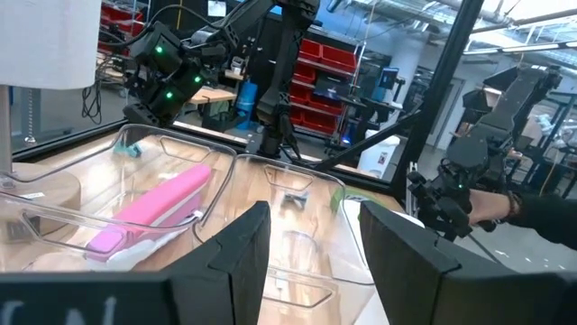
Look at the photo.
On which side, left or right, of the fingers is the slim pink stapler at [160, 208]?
Left.
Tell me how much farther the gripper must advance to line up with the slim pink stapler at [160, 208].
About 7.3 in.
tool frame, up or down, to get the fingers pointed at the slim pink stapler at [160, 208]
Down.
